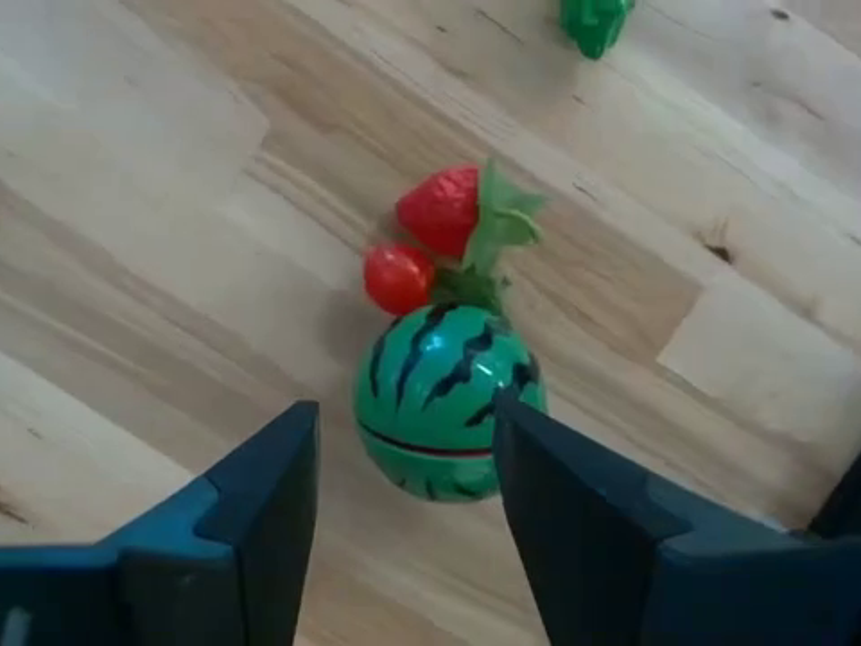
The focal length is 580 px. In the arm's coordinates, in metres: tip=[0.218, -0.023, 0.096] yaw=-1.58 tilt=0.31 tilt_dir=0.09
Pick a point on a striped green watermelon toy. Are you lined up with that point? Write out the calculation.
Striped green watermelon toy: pixel (447, 399)
Where the gripper would land: (400, 378)
Error right in the image ~ 0.013 m
Error up in the image ~ -0.005 m
Image right, in the arm's axes = (cos(yaw), sin(yaw)) = (cos(-1.58), sin(-1.58)) = (-0.009, -1.000)
Image up, in the arm's axes = (-sin(yaw), cos(yaw)) = (1.000, -0.009)
Move = error right * image right + error up * image up = 0.013 * (-0.009, -1.000) + (-0.005) * (1.000, -0.009) = (-0.005, -0.013) m
Target = tip + move = (0.218, -0.023) + (-0.005, -0.013) = (0.213, -0.036) m
Length of the move = sqrt((-0.005)**2 + (-0.013)**2) = 0.014 m
Lined up (within 0.02 m)? 0.014 < 0.02, so yes
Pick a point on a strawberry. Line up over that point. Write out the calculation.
Strawberry: pixel (442, 207)
Where the gripper would land: (400, 378)
Error right in the image ~ 0.015 m
Error up in the image ~ 0.054 m
Image right, in the arm's axes = (cos(yaw), sin(yaw)) = (cos(-1.58), sin(-1.58)) = (-0.009, -1.000)
Image up, in the arm's axes = (-sin(yaw), cos(yaw)) = (1.000, -0.009)
Move = error right * image right + error up * image up = 0.015 * (-0.009, -1.000) + 0.054 * (1.000, -0.009) = (0.054, -0.015) m
Target = tip + move = (0.218, -0.023) + (0.054, -0.015) = (0.272, -0.038) m
Length of the move = sqrt(0.054**2 + (-0.015)**2) = 0.056 m
Lined up already (within 0.02 m)? 0.056 >= 0.02, so no
